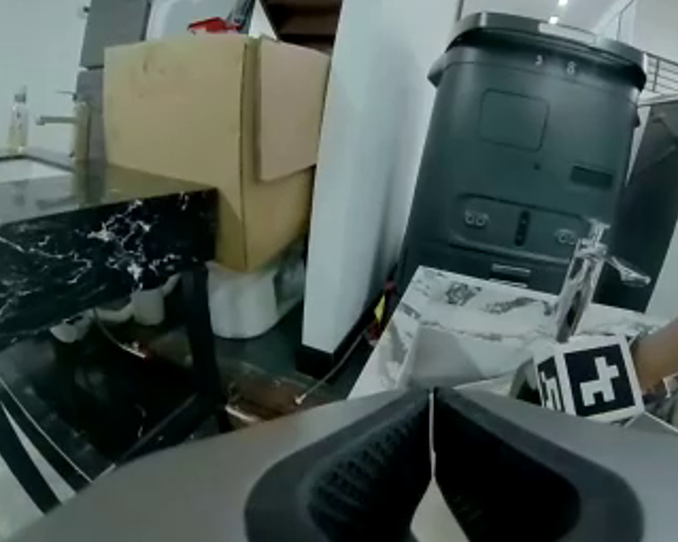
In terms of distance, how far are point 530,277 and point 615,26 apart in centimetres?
454.9

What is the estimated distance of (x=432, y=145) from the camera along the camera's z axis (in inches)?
30.38

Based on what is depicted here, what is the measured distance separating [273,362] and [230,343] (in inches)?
7.24

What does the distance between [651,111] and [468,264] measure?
0.889 m

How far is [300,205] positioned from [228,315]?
0.529 metres

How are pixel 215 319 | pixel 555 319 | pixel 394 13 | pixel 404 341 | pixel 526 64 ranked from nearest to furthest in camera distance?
pixel 404 341, pixel 555 319, pixel 526 64, pixel 394 13, pixel 215 319

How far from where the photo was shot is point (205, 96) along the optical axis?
1.881 ft

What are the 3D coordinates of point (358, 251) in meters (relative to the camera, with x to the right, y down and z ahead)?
(0.052, -0.054, 0.912)

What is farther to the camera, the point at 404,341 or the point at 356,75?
the point at 356,75

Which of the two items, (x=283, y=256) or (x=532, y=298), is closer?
(x=532, y=298)

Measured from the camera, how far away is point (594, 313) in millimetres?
407

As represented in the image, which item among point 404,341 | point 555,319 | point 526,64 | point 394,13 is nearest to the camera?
point 404,341

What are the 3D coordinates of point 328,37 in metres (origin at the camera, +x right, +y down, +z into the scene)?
(-0.178, -1.823, 2.204)

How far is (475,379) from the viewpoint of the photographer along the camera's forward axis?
412 mm

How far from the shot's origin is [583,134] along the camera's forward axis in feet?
1.866

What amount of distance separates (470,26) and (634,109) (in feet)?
1.601

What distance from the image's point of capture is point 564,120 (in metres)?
0.574

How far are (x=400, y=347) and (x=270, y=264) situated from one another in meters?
0.913

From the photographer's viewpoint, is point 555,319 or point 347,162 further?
point 347,162

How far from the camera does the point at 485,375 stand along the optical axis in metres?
0.404

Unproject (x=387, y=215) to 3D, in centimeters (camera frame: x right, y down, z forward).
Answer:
(15.9, -18.4, 105.6)

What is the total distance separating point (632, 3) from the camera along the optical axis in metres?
2.078

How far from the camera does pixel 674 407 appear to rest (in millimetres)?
286
